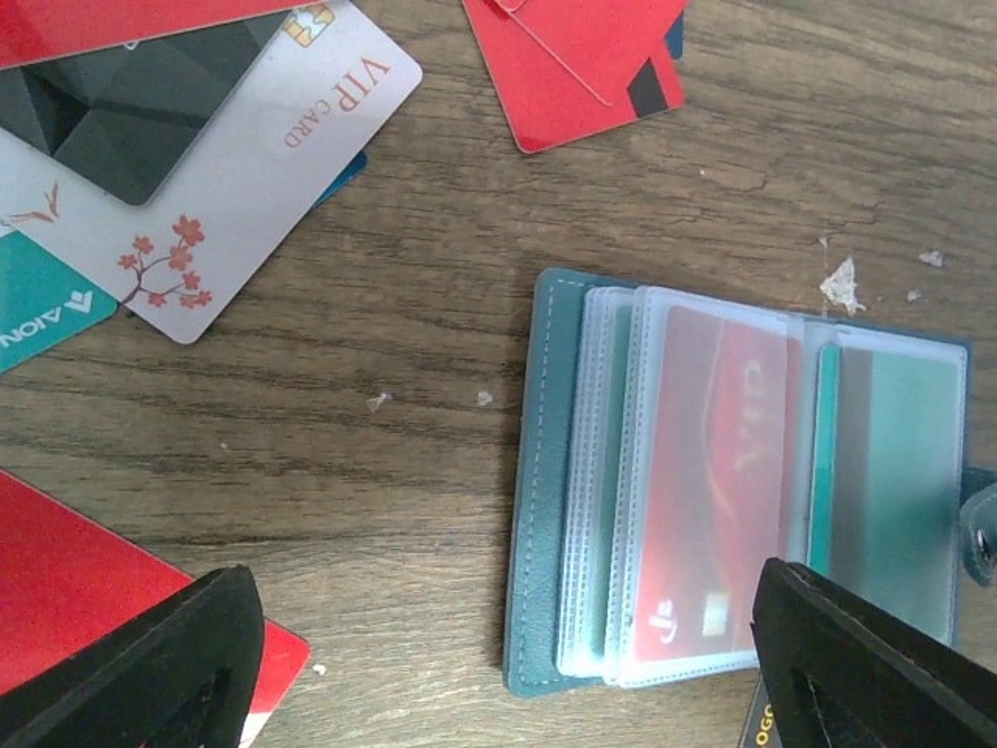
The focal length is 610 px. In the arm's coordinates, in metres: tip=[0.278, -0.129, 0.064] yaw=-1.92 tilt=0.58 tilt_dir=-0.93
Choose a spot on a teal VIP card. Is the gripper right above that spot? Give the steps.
Teal VIP card: pixel (50, 303)
Spot straight below the gripper: (432, 532)
Offset right in the image: about -0.078 m
Offset up in the image: about 0.053 m
Image right, in the arm's axes = (cos(yaw), sin(yaw)) = (cos(-1.92), sin(-1.92)) = (-0.342, -0.940)
Image up, in the arm's axes = (-sin(yaw), cos(yaw)) = (0.940, -0.342)
Move = offset right * image right + offset up * image up = -0.078 * (-0.342, -0.940) + 0.053 * (0.940, -0.342) = (0.076, 0.055) m
New position = tip + move = (0.278, -0.129) + (0.076, 0.055) = (0.354, -0.074) m
Distance to move = sqrt(0.076^2 + 0.055^2) = 0.094 m
Lined up (within 0.02 m)? 0.094 >= 0.02, so no
